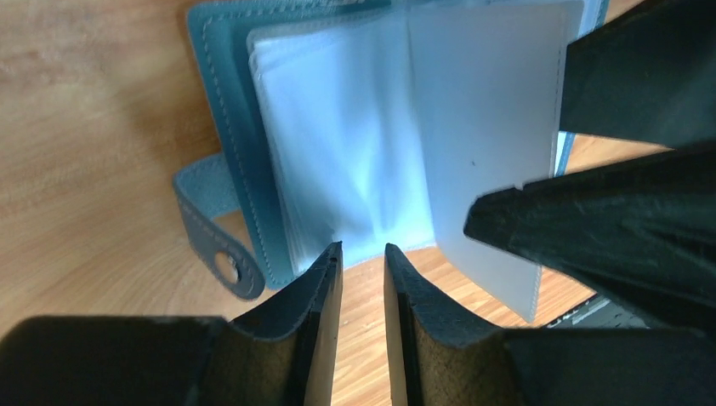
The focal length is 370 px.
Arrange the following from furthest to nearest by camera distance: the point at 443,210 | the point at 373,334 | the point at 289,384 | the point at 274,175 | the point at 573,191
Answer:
the point at 373,334 > the point at 443,210 > the point at 274,175 > the point at 573,191 > the point at 289,384

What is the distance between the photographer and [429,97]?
0.12m

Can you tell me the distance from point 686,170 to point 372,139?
0.278 feet

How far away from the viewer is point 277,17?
9.9 centimetres

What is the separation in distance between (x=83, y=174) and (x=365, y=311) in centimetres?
13.1

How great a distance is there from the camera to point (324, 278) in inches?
4.05

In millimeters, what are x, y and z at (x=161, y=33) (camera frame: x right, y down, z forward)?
(-51, -44, 97)

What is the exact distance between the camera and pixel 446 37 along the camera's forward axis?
4.25 inches

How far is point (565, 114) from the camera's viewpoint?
0.380 ft

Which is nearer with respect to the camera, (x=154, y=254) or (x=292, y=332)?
(x=292, y=332)

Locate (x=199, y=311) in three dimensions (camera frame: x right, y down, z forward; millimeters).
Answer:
(-62, 42, 144)

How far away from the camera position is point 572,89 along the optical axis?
10.9 centimetres

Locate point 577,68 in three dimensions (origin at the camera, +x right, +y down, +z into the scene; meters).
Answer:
(0.064, -0.039, 0.104)

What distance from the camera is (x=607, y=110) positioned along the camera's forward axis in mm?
111

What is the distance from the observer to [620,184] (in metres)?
0.07

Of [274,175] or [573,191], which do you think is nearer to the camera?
[573,191]

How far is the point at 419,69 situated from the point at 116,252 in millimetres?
115

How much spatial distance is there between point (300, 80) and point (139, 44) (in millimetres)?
42

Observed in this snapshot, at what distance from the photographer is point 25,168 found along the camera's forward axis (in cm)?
9.9

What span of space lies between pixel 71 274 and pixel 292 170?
0.08m

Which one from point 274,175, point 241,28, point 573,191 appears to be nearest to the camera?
point 573,191

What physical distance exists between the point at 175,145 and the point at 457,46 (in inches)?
3.46
